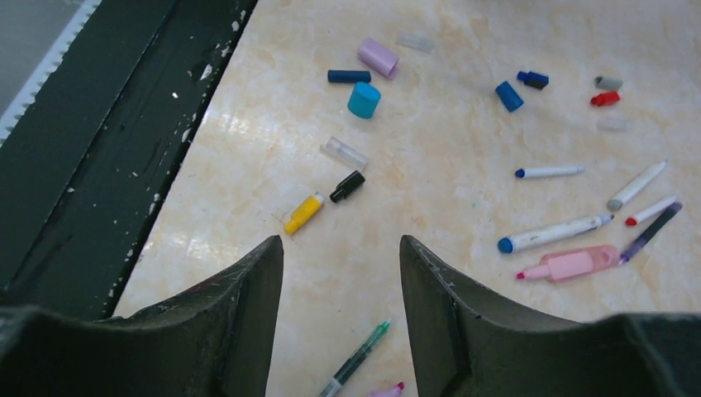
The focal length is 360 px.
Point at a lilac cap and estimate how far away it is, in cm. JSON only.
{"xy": [375, 55], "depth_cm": 34.9}
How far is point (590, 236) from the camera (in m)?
0.36
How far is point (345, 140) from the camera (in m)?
0.33
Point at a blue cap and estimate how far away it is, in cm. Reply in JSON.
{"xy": [364, 101], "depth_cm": 32.2}
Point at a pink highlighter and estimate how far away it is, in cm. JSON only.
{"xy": [565, 265], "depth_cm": 32.5}
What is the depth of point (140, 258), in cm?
26.3
